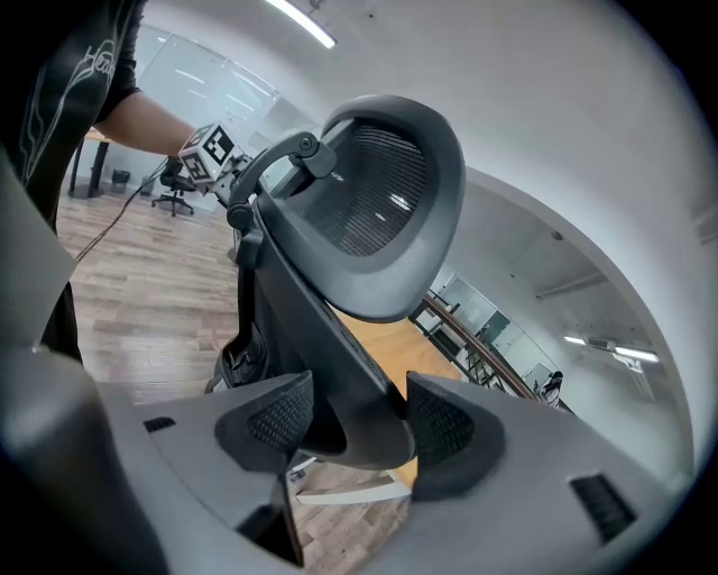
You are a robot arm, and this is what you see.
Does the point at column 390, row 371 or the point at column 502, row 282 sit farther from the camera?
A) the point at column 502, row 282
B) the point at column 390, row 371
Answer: A
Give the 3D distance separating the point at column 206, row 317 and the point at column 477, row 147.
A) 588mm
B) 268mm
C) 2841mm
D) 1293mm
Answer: C
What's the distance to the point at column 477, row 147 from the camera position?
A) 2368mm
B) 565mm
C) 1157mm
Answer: C
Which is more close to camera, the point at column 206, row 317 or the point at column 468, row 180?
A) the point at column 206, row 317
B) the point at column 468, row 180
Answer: A
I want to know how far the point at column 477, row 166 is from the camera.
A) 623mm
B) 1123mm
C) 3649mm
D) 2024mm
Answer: B
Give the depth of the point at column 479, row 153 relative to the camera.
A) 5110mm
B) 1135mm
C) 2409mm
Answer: B
